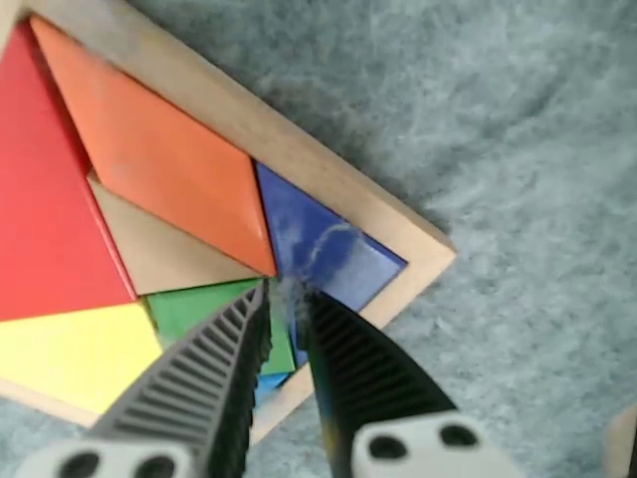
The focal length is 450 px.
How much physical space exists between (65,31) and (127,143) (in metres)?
0.023

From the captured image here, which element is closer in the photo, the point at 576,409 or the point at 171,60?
the point at 171,60

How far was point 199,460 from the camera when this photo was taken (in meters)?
0.073

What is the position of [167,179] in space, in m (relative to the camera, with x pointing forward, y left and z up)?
(0.102, 0.031, 0.012)

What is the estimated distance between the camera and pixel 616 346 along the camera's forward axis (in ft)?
0.452

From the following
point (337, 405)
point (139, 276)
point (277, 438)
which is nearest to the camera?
point (337, 405)

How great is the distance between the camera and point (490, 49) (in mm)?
84

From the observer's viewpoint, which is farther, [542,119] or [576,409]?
[576,409]

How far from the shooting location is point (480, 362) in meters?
0.143

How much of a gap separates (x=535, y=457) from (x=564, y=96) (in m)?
0.155

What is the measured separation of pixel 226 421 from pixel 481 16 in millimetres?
87

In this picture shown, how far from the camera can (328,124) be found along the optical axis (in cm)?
9.7

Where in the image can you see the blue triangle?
(333, 254)

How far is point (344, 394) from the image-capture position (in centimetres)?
8.8

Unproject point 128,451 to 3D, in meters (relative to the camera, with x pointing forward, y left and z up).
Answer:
(0.070, 0.028, -0.033)

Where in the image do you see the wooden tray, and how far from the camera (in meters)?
(338, 190), 0.103 meters

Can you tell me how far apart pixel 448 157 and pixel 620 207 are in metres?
0.044

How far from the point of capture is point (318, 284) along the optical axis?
0.394 ft

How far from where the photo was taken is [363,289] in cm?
12.1
